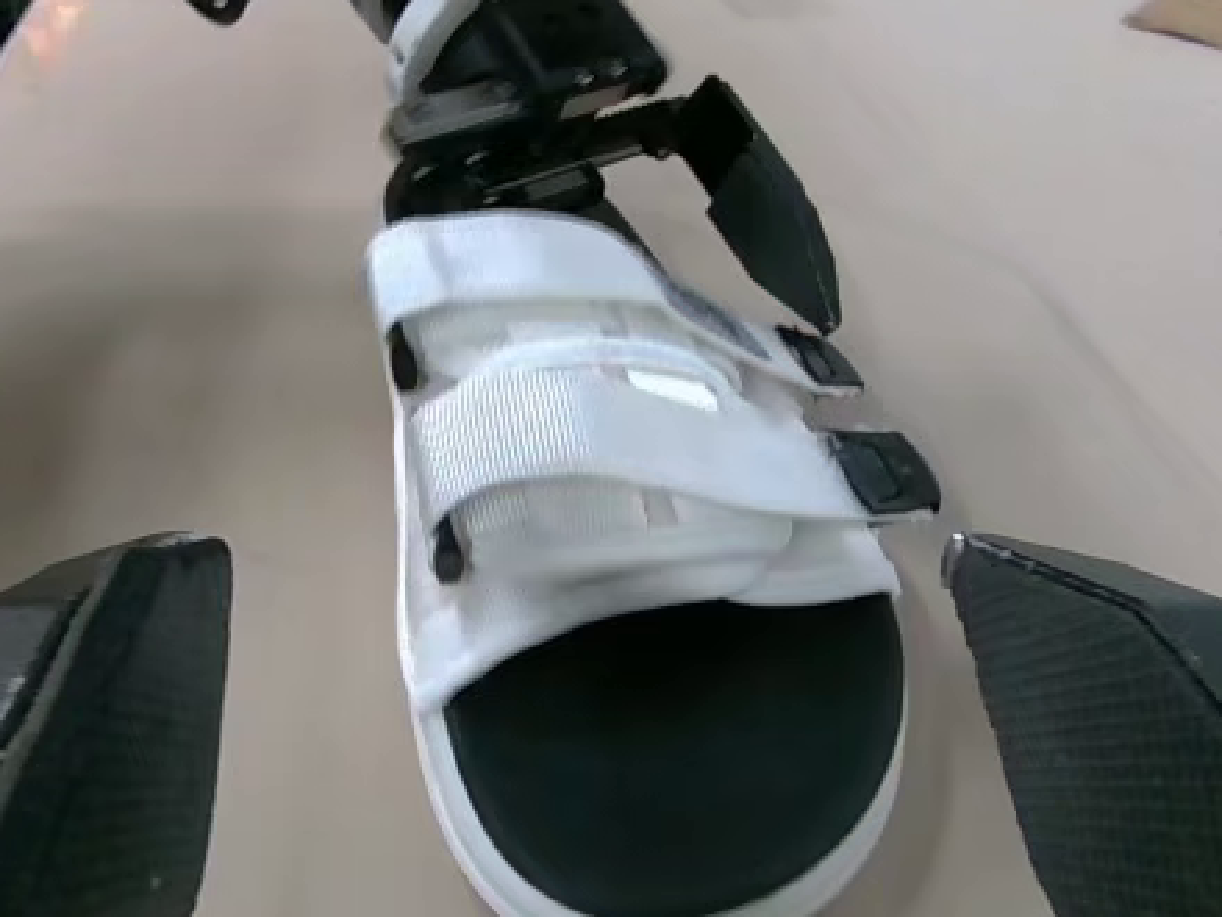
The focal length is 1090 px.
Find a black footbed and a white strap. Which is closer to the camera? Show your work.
Black footbed: at (665, 762), depth: about 19.0 cm
White strap: at (437, 262), depth: about 22.2 cm
Depths: 19.0 < 22.2
Closer to the camera: black footbed
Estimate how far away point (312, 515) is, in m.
0.270
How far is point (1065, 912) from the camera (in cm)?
8.4
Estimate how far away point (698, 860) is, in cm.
17.9
